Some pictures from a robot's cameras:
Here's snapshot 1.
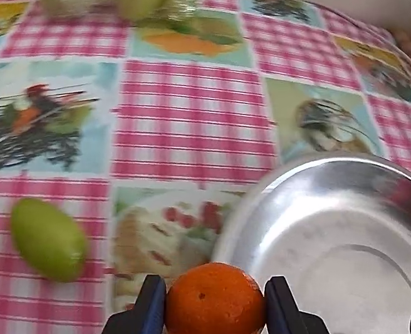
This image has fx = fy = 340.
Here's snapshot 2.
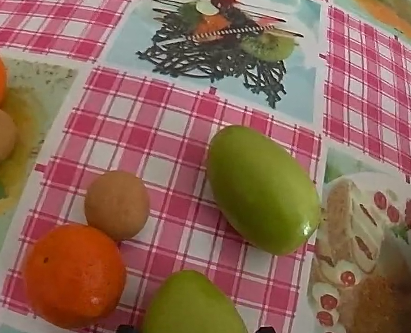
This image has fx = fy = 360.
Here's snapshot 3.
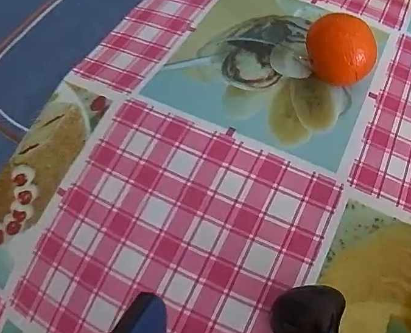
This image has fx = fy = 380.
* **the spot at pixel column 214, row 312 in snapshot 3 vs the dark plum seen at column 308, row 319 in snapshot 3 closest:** dark plum seen at column 308, row 319 in snapshot 3
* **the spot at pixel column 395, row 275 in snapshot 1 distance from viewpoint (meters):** 0.22
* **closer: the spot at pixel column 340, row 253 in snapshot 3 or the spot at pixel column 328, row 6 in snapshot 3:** spot at pixel column 340, row 253 in snapshot 3
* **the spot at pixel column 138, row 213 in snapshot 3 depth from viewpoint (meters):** 0.17
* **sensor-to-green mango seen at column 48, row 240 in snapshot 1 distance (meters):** 0.16
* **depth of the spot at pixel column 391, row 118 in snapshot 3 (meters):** 0.18
